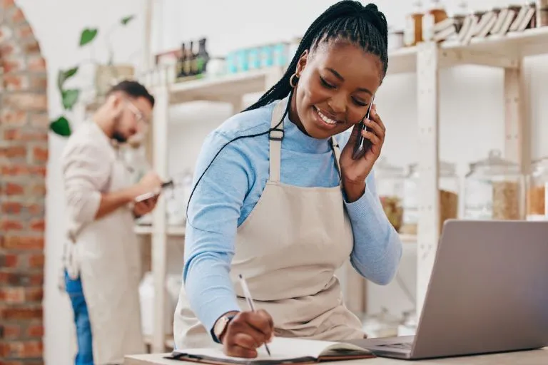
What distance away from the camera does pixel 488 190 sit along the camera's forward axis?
272 cm

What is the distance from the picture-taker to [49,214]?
4656 millimetres

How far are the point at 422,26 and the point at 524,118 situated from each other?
1.59 feet

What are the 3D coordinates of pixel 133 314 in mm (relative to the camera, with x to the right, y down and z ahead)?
(-595, 559, 3553)

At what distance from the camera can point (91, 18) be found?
4.85m

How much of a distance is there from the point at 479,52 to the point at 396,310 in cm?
112

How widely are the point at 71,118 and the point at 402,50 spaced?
247 cm

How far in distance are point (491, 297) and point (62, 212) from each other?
3748 mm

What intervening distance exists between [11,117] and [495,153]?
268 cm

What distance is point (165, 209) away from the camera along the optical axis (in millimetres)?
3918

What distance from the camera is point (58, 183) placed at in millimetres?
4676

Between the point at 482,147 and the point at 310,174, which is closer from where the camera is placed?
the point at 310,174

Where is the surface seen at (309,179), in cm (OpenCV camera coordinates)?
(7, -1, 166)

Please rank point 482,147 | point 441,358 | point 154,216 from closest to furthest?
point 441,358 < point 482,147 < point 154,216

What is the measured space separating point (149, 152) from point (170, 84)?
0.69 metres

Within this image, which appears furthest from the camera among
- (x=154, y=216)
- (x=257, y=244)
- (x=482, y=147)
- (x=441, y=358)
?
(x=154, y=216)

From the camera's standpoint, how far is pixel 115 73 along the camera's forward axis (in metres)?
4.43

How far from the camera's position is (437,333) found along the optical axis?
1.24 metres

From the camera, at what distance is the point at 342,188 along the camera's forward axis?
166 cm

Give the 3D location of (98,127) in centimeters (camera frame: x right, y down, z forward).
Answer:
(-74, -23, 353)

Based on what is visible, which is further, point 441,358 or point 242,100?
point 242,100

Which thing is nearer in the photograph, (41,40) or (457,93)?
(457,93)

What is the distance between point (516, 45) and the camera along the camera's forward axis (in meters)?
2.72
